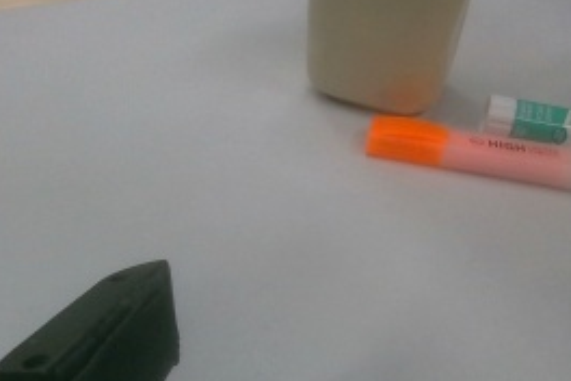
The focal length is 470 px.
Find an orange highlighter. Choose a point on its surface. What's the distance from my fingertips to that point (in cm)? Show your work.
Where the fingertips would meet: at (375, 282), depth: about 11.4 cm
Orange highlighter: at (409, 139), depth: about 24.1 cm
Ahead = object depth - fingertip depth = 24.1 - 11.4 = 12.7 cm
Right of the fingertips: about 2.8 cm
Down from the fingertips: about -6.5 cm
Distance = sqrt(ahead^2 + right^2 + down^2) = sqrt(12.7^2 + 2.8^2 + (-6.5)^2) = 14.5 cm
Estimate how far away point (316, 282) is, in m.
0.187
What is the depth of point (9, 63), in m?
0.284
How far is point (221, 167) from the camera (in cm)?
23.2
